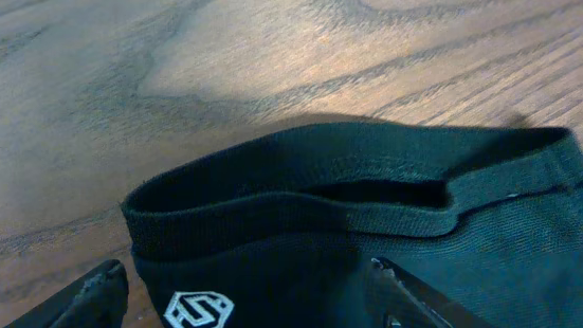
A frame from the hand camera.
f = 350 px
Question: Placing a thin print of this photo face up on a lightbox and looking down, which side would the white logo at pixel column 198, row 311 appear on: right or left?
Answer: left

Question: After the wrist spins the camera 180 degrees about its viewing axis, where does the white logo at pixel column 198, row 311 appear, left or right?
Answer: right

